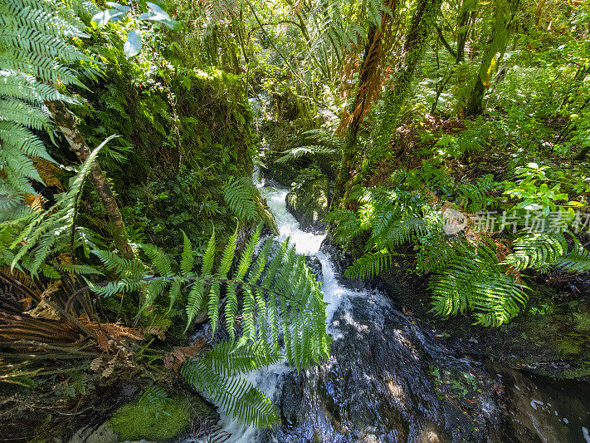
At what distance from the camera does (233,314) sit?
1602 millimetres

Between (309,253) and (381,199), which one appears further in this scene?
(309,253)

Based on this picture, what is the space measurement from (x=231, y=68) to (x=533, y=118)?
384 centimetres

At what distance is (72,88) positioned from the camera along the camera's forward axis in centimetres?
182

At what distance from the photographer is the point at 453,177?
287 cm

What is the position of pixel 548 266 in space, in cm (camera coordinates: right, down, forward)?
(217, 38, 215)

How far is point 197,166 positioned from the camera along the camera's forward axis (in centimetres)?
272

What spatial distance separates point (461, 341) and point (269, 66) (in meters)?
5.58

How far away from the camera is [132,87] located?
212 centimetres

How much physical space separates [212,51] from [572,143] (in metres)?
4.58

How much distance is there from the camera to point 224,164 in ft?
10.3

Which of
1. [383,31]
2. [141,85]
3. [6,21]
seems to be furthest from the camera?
[383,31]

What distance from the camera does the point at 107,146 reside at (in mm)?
1974

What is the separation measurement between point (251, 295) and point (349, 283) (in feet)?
7.50

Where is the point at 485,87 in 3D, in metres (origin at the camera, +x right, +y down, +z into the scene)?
(2.48, -1.74, 3.29)

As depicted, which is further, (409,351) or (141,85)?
(409,351)

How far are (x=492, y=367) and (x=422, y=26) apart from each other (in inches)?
139

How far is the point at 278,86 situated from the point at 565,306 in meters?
6.15

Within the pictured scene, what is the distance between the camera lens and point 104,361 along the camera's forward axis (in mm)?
1668

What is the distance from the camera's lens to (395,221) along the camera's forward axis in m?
2.68

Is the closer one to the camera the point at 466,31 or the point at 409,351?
the point at 409,351

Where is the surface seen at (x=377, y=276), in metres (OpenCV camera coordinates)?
(1.14, 0.76, 3.46)

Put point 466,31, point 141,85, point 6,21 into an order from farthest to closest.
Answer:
1. point 466,31
2. point 141,85
3. point 6,21
